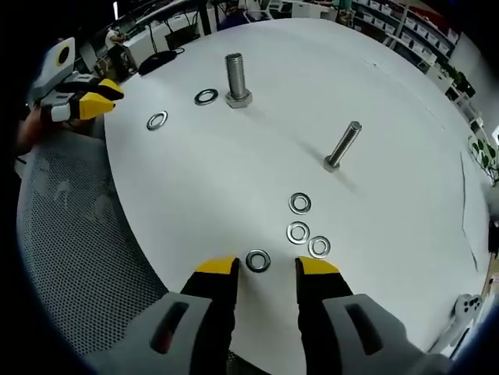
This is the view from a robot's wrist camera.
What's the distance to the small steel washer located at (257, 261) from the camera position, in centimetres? approx. 12.4 centimetres
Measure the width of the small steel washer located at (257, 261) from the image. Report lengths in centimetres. approx. 2.0 centimetres
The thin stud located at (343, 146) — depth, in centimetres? approx. 11.9 centimetres
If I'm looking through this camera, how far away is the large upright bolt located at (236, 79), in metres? approx. 0.155 metres
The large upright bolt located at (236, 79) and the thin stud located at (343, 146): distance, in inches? approx. 5.2 inches
